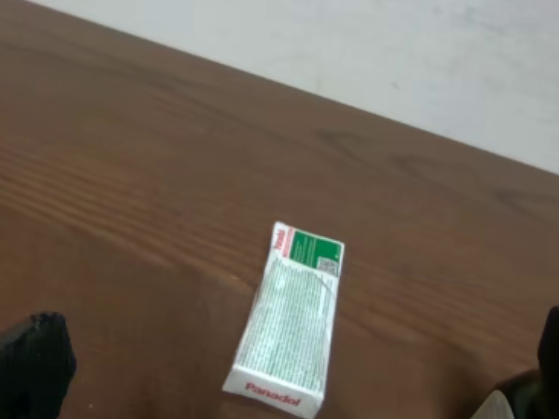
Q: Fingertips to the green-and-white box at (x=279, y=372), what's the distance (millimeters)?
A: about 173 mm
